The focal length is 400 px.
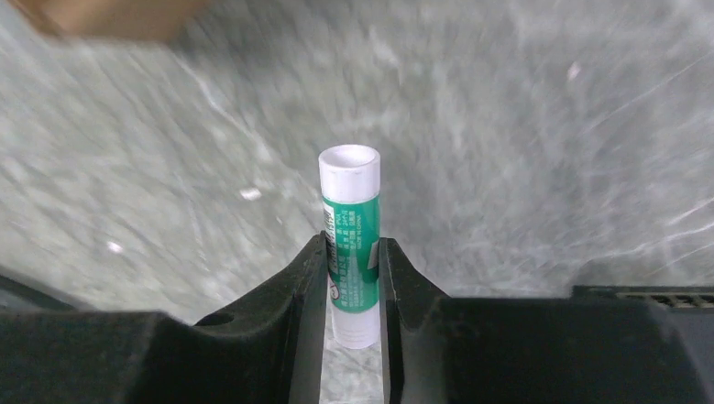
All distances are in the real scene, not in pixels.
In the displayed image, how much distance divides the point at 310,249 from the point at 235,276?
82 mm

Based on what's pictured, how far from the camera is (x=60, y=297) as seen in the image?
0.627ft

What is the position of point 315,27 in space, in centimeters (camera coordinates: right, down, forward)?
(-1.6, -6.9, 15.8)

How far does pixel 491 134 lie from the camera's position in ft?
0.586

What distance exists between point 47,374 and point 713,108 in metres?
0.253

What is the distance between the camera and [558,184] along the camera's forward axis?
19.0cm

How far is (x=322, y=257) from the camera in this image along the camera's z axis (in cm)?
12.9

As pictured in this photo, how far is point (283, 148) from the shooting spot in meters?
0.174

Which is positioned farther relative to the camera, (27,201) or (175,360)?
(27,201)

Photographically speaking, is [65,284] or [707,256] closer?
[65,284]

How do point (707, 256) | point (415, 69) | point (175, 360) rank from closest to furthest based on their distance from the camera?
point (175, 360), point (415, 69), point (707, 256)

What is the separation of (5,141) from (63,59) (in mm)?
43

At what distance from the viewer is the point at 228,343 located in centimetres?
4.7

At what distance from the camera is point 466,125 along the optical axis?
176mm

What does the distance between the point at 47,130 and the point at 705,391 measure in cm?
20.9

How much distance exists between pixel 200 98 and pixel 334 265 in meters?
0.089

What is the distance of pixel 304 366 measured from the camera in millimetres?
97

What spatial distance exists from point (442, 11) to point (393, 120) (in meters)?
0.048

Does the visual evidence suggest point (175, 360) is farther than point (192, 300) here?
No

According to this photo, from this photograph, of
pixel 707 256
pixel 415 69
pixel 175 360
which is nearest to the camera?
pixel 175 360

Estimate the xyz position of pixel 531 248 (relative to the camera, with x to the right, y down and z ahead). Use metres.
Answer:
(0.090, 0.024, 0.201)

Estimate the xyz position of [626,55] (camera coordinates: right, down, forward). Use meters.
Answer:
(0.120, -0.065, 0.170)

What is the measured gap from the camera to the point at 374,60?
0.538 ft
